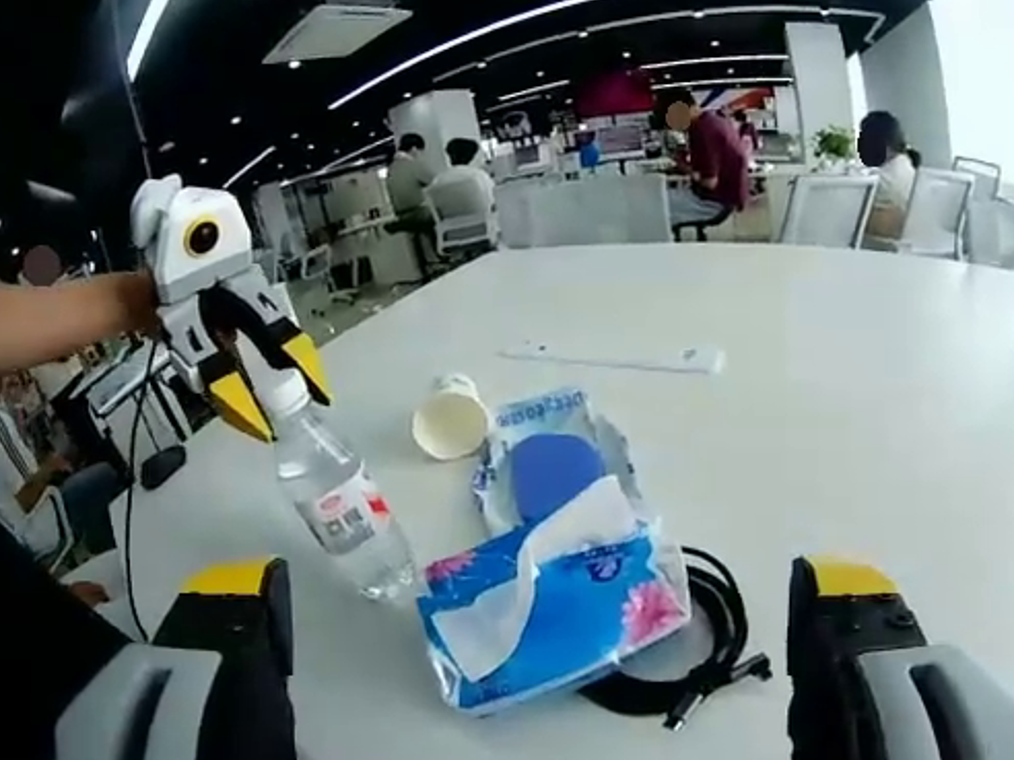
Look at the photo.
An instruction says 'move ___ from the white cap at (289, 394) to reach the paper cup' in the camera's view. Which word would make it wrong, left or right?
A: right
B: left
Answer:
B
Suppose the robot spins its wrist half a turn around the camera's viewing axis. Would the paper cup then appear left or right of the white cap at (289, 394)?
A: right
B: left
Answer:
B
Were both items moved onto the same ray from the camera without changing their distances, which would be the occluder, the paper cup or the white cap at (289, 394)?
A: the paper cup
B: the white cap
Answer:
B
